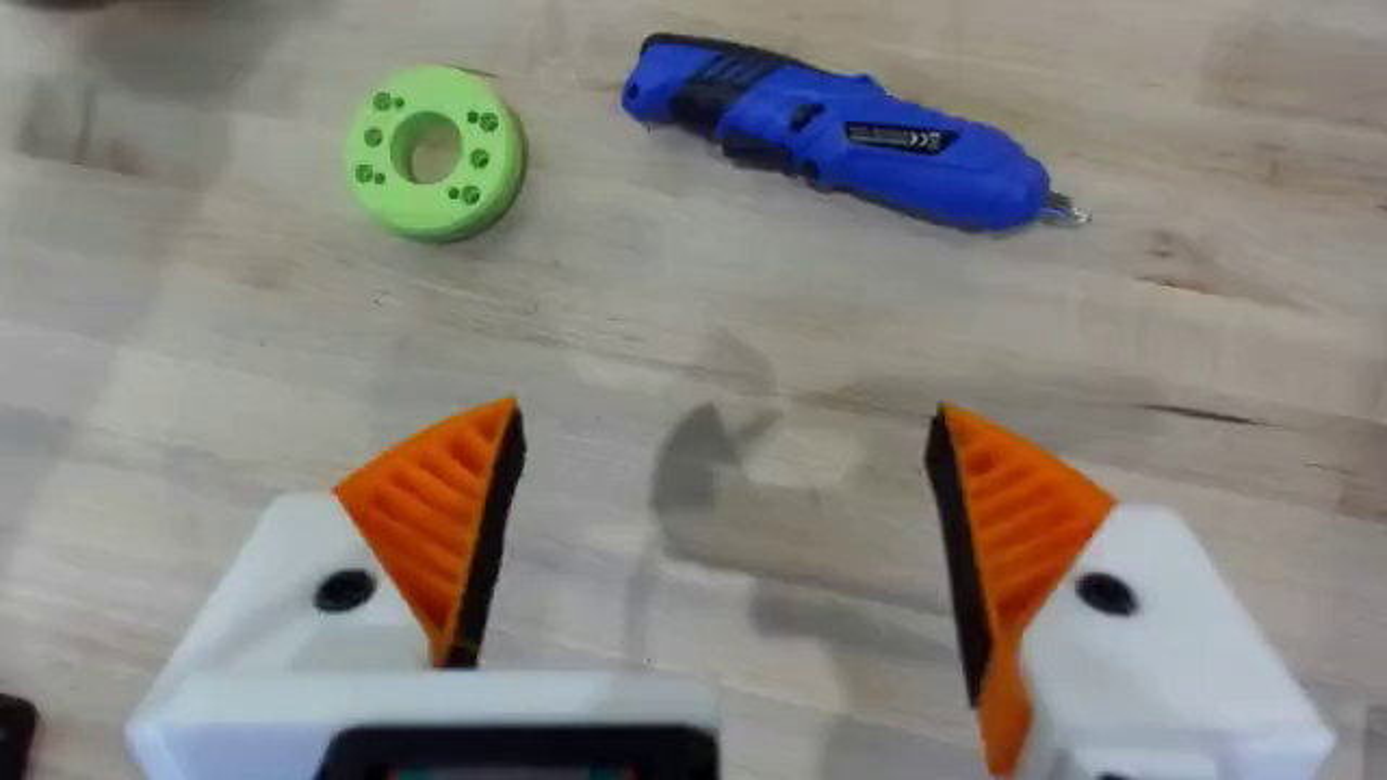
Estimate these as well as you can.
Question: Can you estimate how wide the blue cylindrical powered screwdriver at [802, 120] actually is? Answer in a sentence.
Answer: The width across the blue cylindrical powered screwdriver at [802, 120] works out to 5.0 centimetres.

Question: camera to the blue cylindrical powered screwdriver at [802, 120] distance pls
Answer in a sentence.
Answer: Relative to the camera, the blue cylindrical powered screwdriver at [802, 120] sits at a depth of 36.6 centimetres.

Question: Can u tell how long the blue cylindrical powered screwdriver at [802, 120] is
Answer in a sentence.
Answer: Based on the photo, the length of the blue cylindrical powered screwdriver at [802, 120] is estimated at 22.0 centimetres.

